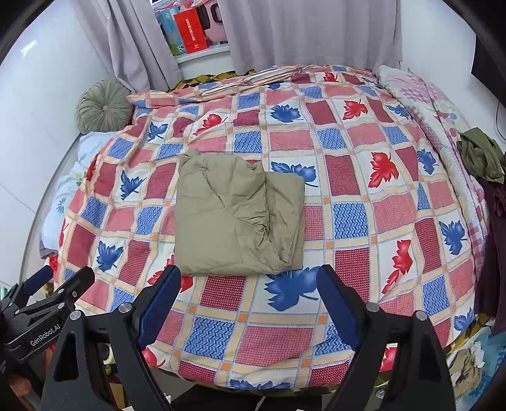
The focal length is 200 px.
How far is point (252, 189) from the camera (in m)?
0.42
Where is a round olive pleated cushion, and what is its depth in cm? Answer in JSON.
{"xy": [104, 109], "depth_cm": 72.7}
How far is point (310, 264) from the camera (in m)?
0.42
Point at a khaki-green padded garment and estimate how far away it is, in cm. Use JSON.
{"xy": [239, 216], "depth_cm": 40.7}
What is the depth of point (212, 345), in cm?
35.5
